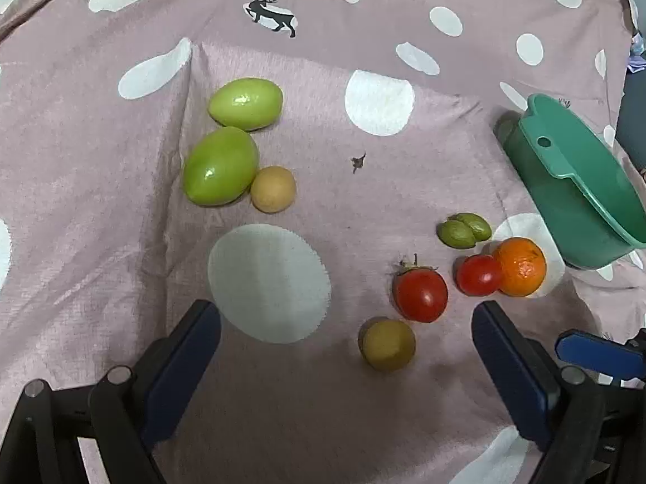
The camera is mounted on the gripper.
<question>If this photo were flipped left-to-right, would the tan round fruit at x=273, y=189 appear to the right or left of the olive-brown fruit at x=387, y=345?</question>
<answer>right</answer>
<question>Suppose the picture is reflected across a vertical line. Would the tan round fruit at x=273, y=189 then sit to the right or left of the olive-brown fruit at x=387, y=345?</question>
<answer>right</answer>
